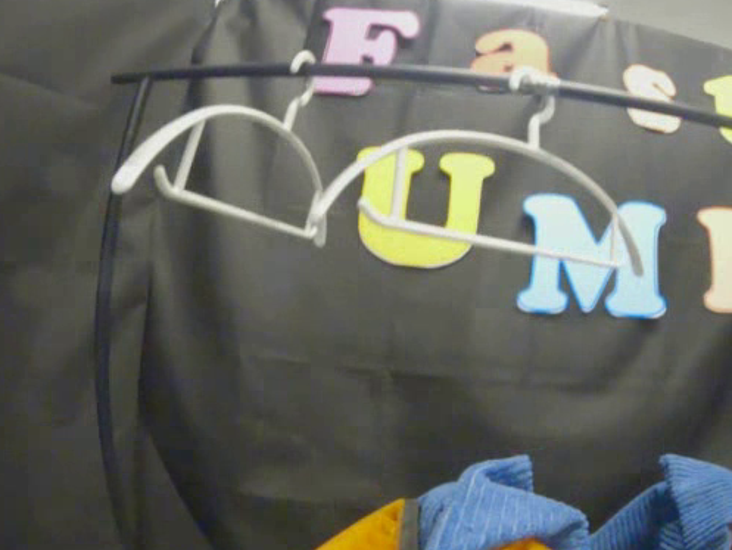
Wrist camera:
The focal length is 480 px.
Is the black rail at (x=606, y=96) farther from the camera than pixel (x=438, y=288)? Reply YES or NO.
NO
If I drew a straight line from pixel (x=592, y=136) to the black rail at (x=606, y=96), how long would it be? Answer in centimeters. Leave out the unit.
74.0
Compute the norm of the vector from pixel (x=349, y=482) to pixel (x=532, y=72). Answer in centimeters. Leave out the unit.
100.0
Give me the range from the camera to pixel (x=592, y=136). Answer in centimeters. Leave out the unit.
102.1
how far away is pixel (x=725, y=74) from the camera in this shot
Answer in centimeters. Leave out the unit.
94.9
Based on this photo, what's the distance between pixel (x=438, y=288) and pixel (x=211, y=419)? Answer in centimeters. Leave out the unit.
67.3
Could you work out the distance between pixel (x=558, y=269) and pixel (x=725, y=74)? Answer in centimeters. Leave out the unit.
87.3
